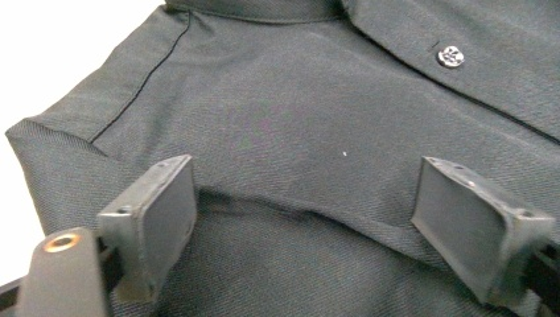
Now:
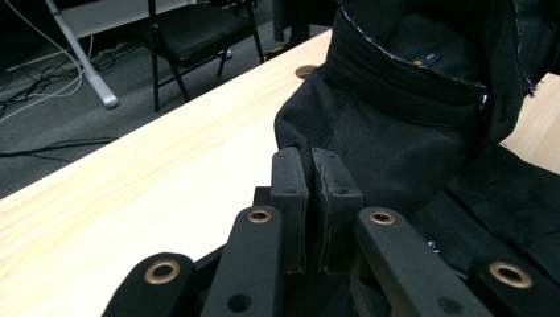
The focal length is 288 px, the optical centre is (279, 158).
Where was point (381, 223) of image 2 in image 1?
on the gripper
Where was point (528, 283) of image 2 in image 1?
on the gripper
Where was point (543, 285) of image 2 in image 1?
on the gripper
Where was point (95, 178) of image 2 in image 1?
out of view
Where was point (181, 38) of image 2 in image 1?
out of view
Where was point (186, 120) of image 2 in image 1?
out of view
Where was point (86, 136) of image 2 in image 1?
out of view
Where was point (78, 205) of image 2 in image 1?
out of view
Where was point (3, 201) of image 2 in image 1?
out of view
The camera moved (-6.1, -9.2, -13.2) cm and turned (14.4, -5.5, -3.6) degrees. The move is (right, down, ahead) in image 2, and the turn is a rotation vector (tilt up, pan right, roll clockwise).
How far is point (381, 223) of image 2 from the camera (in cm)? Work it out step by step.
Same point in image 1: it moves with the camera, so can't triangulate
Depth by eye ≈ 6.9 cm
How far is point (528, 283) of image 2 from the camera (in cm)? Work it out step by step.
Same point in image 1: it moves with the camera, so can't triangulate
Depth by eye ≈ 5.3 cm
